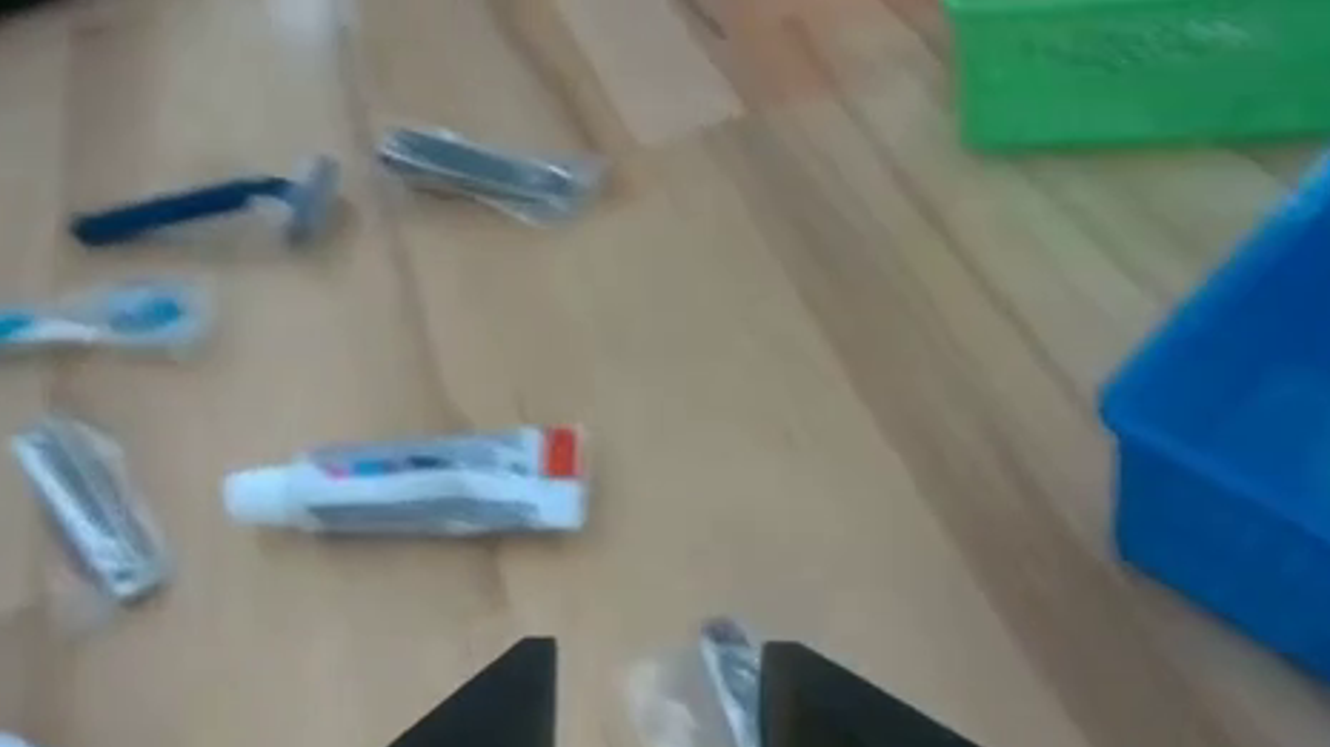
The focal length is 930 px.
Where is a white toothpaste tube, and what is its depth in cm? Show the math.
Position in the image: (496, 482)
Endpoints: (224, 489), (584, 478)
Size in the image = √((584 − 224)² + (489 − 478)²) = 360 px
True size ≈ 10.1 cm
Depth = focal length × true size ÷ size in the image = 930 × 10.1 ÷ 360 = 26.1 cm
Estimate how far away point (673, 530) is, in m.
0.247
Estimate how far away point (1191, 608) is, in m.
0.210
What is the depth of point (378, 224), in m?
0.343
